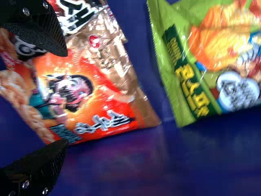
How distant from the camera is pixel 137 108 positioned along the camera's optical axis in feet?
0.754

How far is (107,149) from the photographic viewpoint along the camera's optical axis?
239 mm

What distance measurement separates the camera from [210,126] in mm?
189

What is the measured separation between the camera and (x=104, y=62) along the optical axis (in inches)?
7.97

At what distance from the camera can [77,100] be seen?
0.224 metres

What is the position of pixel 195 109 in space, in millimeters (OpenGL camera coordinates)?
(74, -15, -189)

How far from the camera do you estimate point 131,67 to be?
20.8 cm

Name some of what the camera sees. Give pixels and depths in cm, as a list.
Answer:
- green snack bag (212, 73): 16.5 cm
- orange snack bag (102, 98): 22.1 cm

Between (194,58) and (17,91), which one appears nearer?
(194,58)

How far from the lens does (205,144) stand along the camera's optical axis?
163 mm

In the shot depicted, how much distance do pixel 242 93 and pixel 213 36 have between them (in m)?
0.065

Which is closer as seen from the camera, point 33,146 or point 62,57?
point 62,57

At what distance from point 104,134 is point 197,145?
143 millimetres

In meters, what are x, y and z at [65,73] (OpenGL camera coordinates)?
(-0.089, 0.031, -0.212)

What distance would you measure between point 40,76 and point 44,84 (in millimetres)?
13

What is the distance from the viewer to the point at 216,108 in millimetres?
178

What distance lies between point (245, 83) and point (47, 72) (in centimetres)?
23.7
